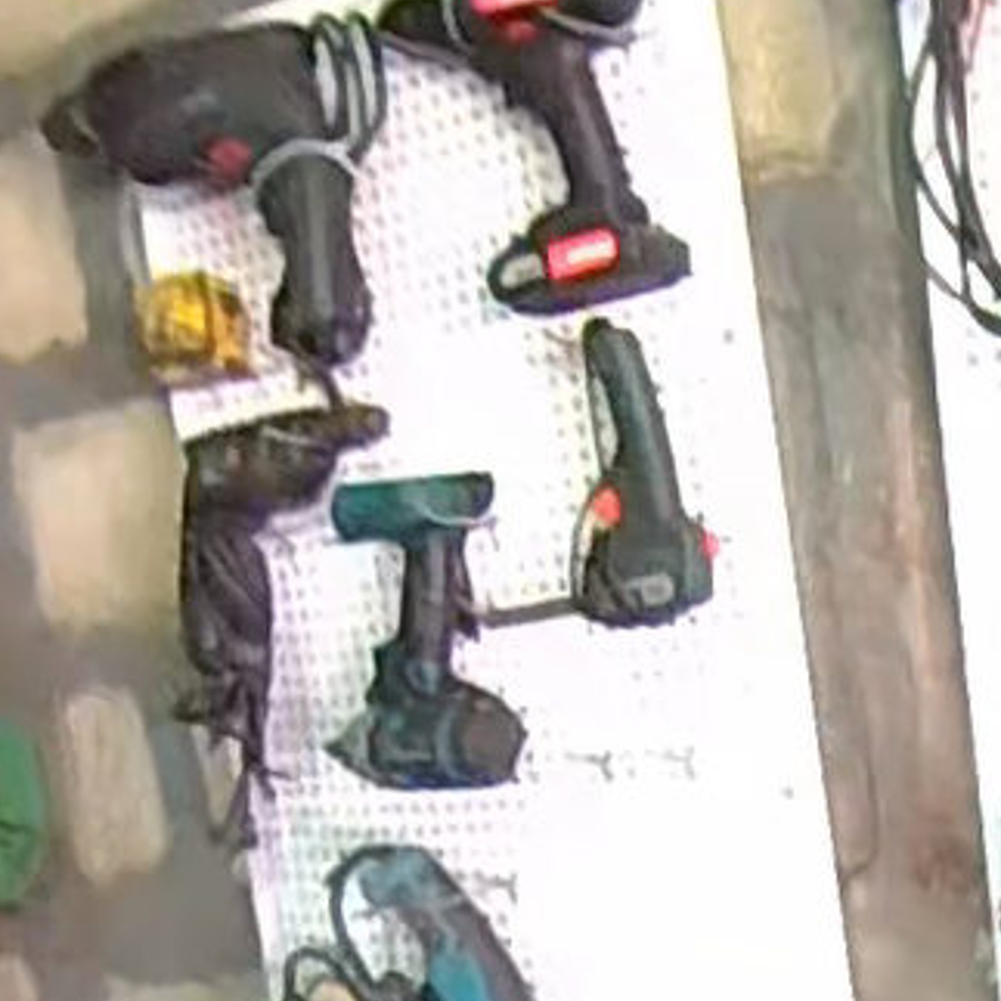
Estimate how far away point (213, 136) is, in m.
1.23
